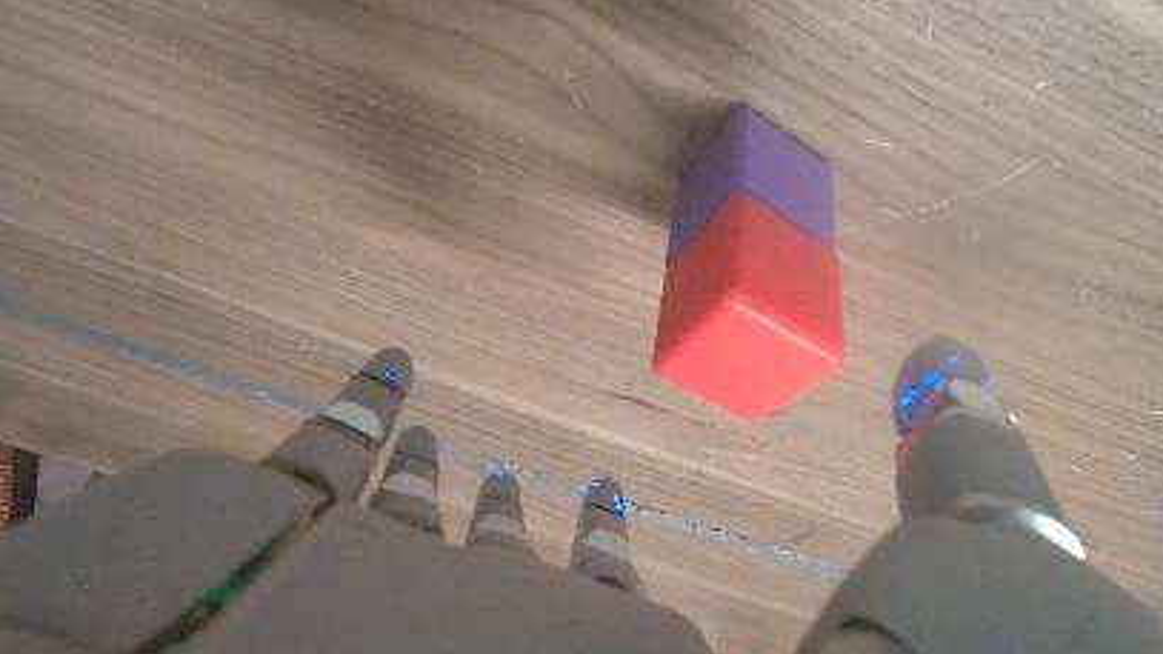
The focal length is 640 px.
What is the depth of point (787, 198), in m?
0.192
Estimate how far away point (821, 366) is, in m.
0.174
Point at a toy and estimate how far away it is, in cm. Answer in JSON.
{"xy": [755, 264], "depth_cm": 17.0}
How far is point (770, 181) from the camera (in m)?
0.192
